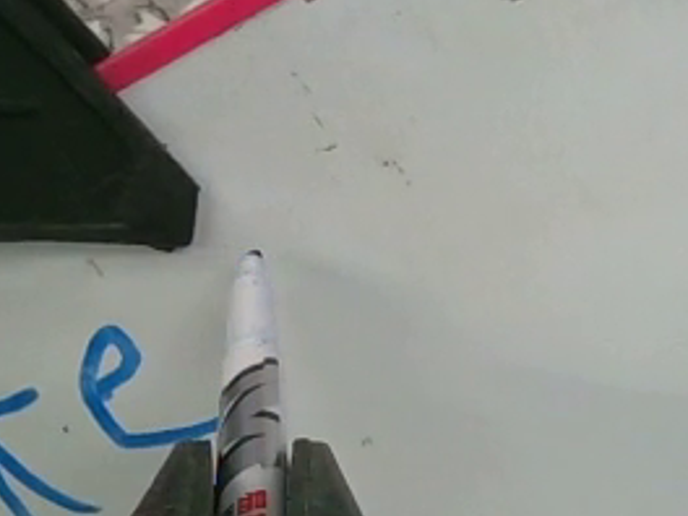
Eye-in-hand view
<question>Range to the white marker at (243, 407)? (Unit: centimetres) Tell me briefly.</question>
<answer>The distance between the lens and the white marker at (243, 407) is 14.4 cm.</answer>
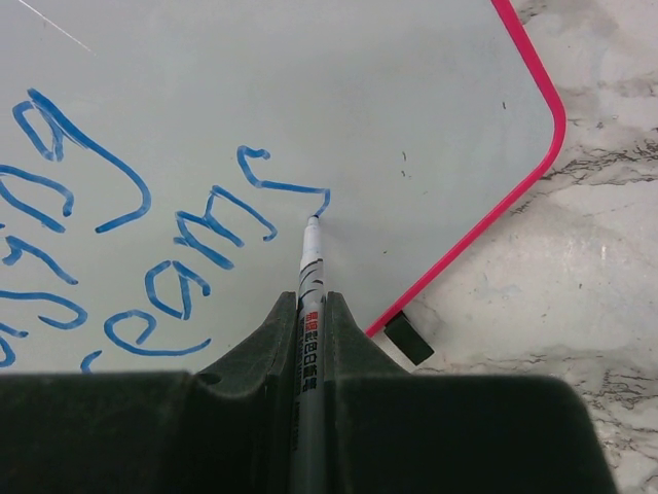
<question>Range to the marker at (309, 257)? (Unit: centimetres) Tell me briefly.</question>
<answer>The distance between the lens and the marker at (309, 257) is 15.7 cm.</answer>
